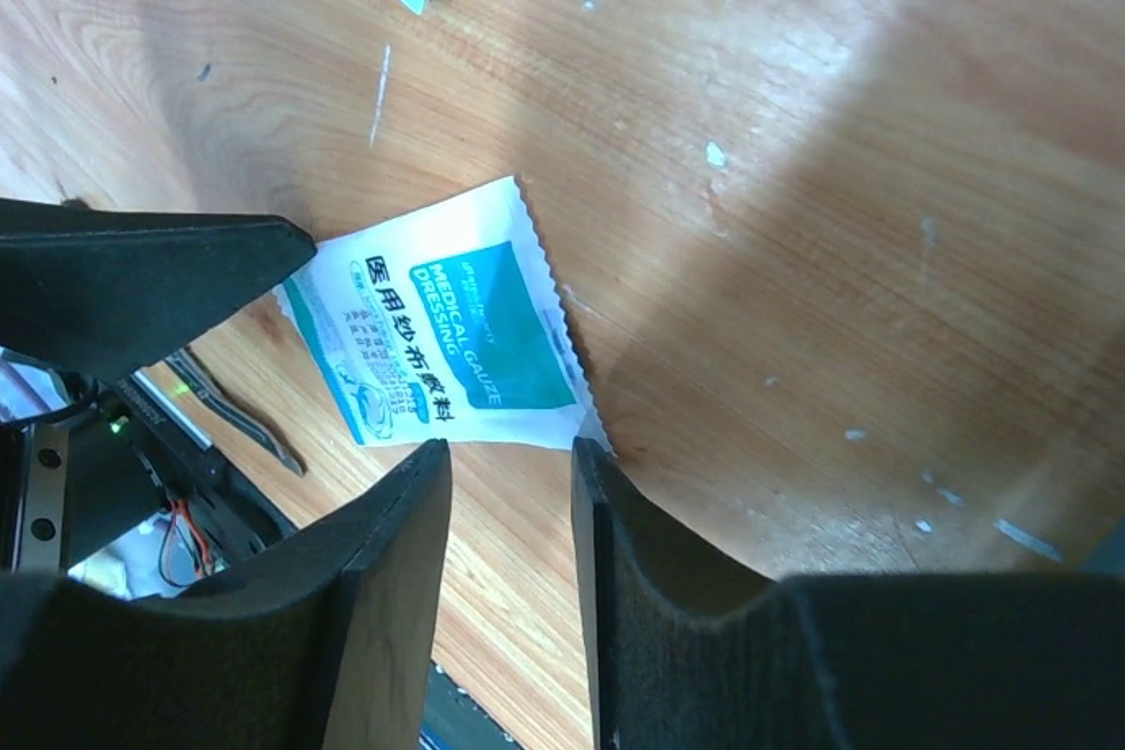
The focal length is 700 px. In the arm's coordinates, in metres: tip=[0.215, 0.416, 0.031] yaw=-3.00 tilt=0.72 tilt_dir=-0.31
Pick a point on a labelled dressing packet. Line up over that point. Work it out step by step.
Labelled dressing packet: at (421, 305)
Spot straight below the gripper: (538, 427)
Offset right in the picture: about -0.032 m
Offset up in the picture: about 0.022 m
Picture right, in the arm's axes = (cos(yaw), sin(yaw)) = (cos(-3.00), sin(-3.00)) = (-0.990, -0.141)
Picture up, in the arm's axes = (-sin(yaw), cos(yaw)) = (0.141, -0.990)
Move = offset right * picture right + offset up * picture up = -0.032 * (-0.990, -0.141) + 0.022 * (0.141, -0.990) = (0.035, -0.017) m
Goal = tip + move = (0.215, 0.416) + (0.035, -0.017) = (0.250, 0.399) m
Length of the move = sqrt(0.035^2 + (-0.017)^2) = 0.039 m
Lined up before the move (within 0.02 m)? 0.039 >= 0.02, so no
